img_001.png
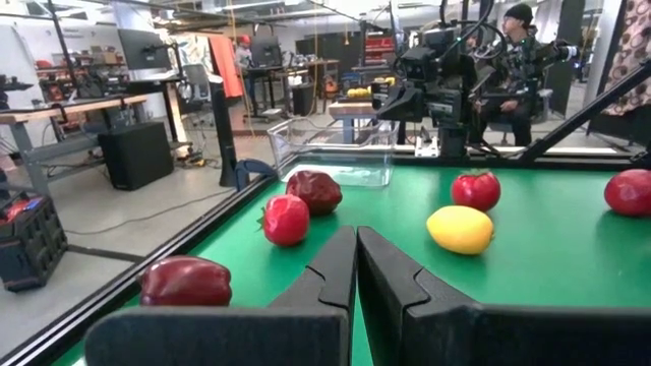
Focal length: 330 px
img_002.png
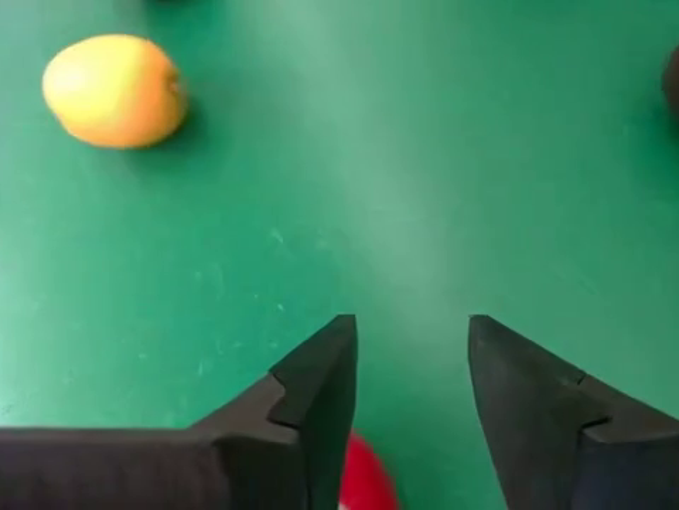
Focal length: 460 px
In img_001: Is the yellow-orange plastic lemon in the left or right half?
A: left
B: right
B

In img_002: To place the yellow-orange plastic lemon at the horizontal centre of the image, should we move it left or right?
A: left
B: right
B

